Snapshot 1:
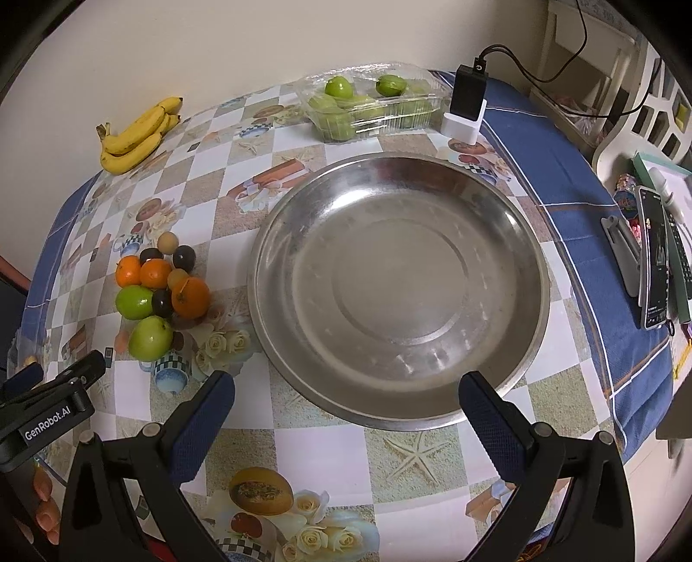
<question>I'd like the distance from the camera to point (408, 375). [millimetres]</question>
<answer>181</answer>
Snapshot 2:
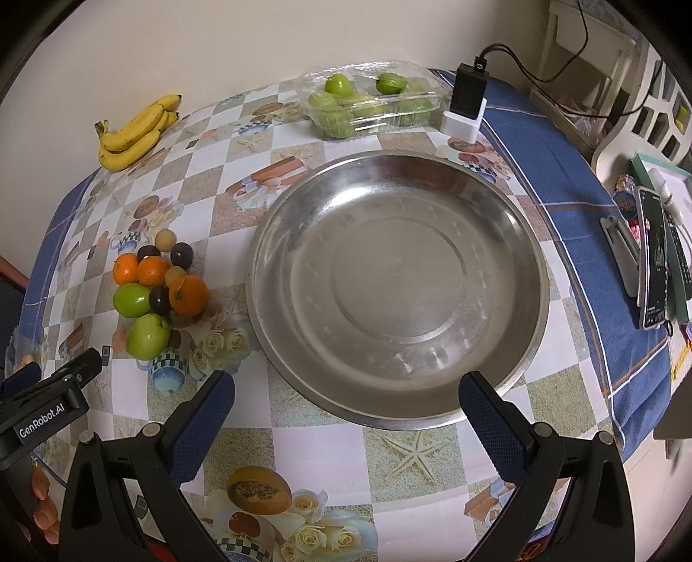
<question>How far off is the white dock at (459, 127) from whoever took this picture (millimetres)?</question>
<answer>257</answer>
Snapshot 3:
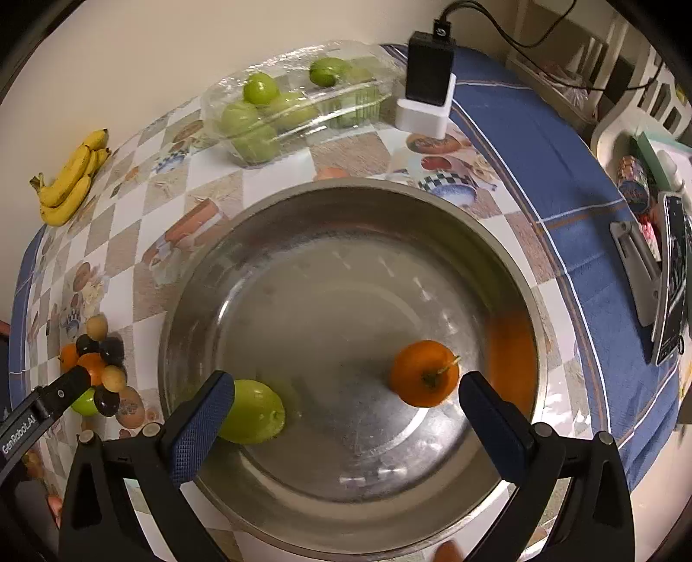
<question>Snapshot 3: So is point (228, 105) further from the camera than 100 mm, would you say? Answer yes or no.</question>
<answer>Yes</answer>
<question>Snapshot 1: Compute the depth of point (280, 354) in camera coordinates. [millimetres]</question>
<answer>165</answer>
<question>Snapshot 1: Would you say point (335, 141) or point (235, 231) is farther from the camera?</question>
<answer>point (335, 141)</answer>
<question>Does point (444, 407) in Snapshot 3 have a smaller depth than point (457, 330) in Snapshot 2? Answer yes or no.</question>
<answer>Yes</answer>
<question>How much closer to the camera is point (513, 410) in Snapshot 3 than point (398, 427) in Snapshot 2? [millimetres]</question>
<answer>67</answer>
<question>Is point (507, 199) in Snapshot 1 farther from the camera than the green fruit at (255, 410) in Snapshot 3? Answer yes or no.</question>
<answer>Yes</answer>
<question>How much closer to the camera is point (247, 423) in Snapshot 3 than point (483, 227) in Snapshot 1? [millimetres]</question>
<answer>90</answer>
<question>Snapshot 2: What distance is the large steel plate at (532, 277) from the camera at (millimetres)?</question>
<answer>170</answer>
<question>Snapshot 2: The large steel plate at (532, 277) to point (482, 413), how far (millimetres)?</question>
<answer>144</answer>
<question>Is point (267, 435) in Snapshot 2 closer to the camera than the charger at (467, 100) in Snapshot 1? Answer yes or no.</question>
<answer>Yes</answer>
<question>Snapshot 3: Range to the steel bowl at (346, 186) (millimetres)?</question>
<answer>158</answer>
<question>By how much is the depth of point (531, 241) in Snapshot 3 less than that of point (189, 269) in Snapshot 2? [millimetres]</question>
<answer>69</answer>
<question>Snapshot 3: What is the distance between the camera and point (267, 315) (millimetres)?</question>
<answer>171</answer>
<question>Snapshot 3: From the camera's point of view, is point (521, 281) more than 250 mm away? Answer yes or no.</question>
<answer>No</answer>
